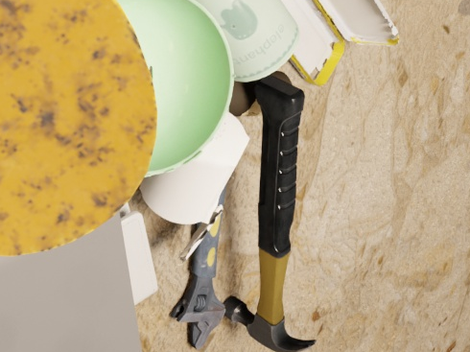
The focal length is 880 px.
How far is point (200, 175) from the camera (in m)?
0.77
